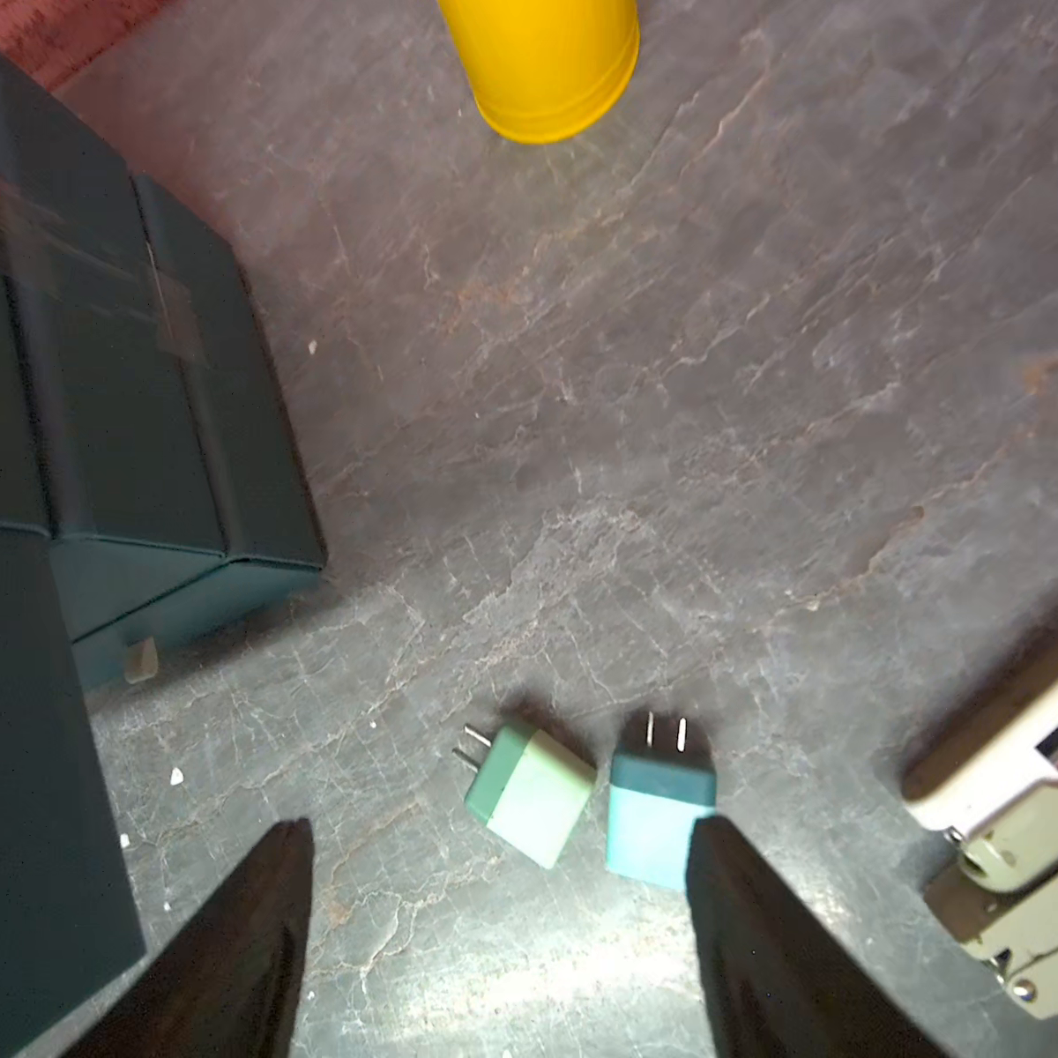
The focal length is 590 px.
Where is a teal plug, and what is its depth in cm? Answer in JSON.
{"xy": [663, 784], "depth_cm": 23.6}
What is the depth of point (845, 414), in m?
0.260
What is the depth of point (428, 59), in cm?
35.0
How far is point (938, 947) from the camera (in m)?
0.226
